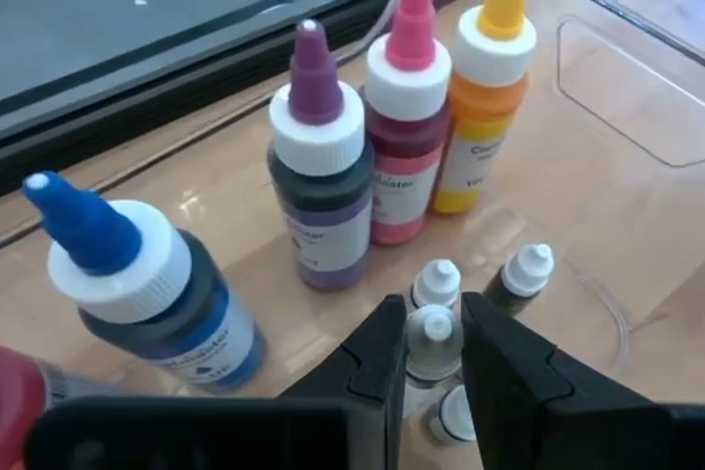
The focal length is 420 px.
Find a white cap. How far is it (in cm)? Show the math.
Location: (491, 60)
Endpoints: (454, 39), (530, 58)
Apparent span = sqrt((530 - 454)**2 + (58 - 39)**2) = 78 px
True span ~ 2.9 cm
Depth = focal length * true span / apparent span = 420 * 2.9 / 78 = 15.6 cm
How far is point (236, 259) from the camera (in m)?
0.217
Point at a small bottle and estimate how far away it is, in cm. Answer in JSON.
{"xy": [132, 266], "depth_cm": 9.0}
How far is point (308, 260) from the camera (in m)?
0.172
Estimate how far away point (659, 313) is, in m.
0.210
